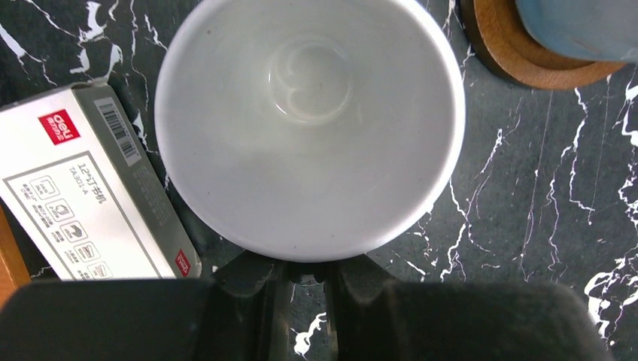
The 3D distance between the spot at (114, 92) and the spot at (112, 189) comes to 2 inches.
Between the spot at (615, 103) and the spot at (112, 189), the nearer to the camera turns out to be the spot at (112, 189).
In the comparison between the spot at (474, 228) and the spot at (358, 128), the closer to the camera is the spot at (358, 128).
